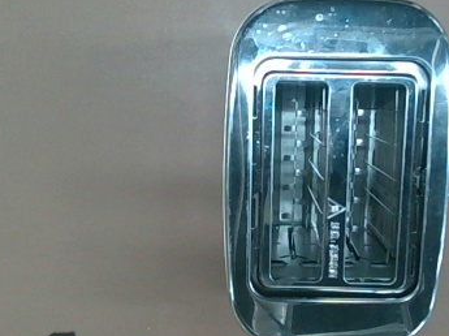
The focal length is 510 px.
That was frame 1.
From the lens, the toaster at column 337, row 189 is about 13.5 inches away.
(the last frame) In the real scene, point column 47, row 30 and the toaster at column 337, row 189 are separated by 13.9 inches, point to point.
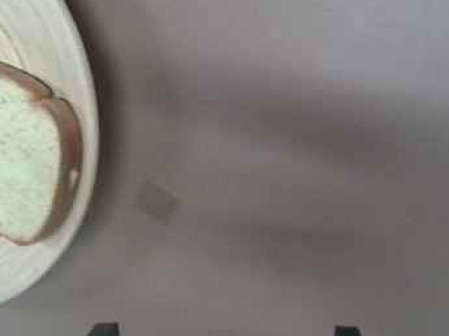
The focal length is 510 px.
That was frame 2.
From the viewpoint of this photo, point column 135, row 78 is 13.8 inches away.
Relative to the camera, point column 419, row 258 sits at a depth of 12.9 inches.
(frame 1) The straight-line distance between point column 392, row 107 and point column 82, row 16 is 13.1 inches.
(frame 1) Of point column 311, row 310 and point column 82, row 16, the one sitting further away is point column 82, row 16.
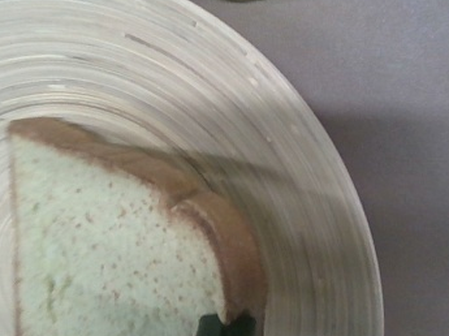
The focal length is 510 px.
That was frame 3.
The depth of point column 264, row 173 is 8.1 inches.
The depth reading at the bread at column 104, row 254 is 7.5 inches.
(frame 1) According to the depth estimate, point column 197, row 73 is 20.5 inches from the camera.
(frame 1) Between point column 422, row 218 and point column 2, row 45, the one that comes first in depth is point column 422, row 218.
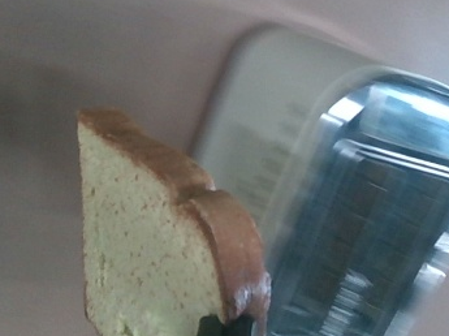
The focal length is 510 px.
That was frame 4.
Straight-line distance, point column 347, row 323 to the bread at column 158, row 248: 9.8 inches.
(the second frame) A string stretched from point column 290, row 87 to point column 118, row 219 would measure 6.3 inches.
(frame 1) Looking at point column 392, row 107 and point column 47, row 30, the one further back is point column 47, row 30.
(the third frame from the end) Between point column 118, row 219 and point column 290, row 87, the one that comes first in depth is point column 290, row 87.
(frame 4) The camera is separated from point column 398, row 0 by 18.9 inches.
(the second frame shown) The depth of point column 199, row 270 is 14.6 inches.
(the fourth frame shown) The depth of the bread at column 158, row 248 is 7.1 inches.
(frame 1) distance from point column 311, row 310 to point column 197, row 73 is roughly 10.8 inches
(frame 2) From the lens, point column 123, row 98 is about 14.0 inches away.
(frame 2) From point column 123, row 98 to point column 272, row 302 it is 7.1 inches.
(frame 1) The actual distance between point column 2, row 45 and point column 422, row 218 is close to 17.5 inches.
